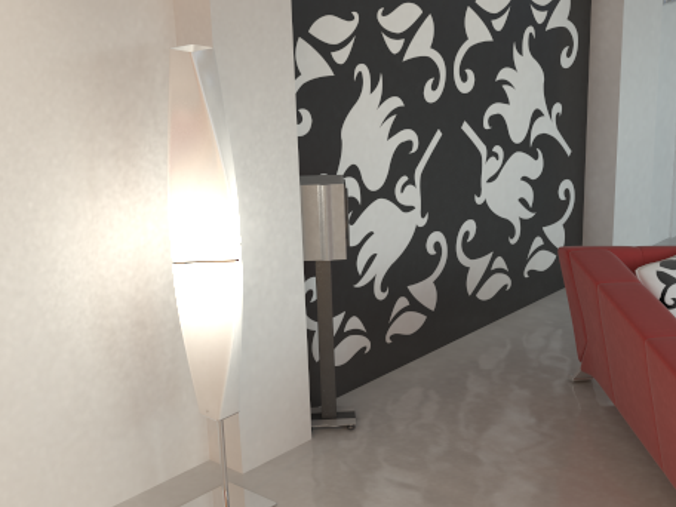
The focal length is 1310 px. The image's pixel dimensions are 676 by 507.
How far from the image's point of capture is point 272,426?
5474 millimetres

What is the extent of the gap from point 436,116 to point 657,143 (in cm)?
215

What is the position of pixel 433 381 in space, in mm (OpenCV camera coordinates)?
(452, 606, 6188)

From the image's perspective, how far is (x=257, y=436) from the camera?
542 cm

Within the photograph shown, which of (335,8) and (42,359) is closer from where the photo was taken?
(42,359)

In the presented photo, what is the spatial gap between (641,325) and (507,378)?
143cm

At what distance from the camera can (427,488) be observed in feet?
17.1

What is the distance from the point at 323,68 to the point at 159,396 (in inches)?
59.6

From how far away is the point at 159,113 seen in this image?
4.98 meters

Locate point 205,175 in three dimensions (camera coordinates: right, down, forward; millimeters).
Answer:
(-450, -265, 4608)

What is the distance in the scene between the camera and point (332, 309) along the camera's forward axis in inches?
233

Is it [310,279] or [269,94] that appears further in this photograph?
[310,279]

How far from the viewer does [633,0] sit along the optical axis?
22.5ft

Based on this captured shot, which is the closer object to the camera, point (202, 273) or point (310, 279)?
point (202, 273)

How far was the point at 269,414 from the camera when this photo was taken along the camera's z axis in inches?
214

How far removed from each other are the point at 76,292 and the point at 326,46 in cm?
151

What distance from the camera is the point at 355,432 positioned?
572 cm

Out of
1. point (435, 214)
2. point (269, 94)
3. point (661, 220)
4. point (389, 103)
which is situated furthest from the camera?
point (661, 220)

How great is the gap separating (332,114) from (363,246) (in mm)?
658

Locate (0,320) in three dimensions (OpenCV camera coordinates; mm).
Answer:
(-1152, 236, 4659)

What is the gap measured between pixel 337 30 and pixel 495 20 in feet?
3.63

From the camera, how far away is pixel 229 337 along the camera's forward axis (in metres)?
4.80

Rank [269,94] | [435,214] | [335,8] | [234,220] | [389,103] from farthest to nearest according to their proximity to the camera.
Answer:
[435,214]
[389,103]
[335,8]
[269,94]
[234,220]
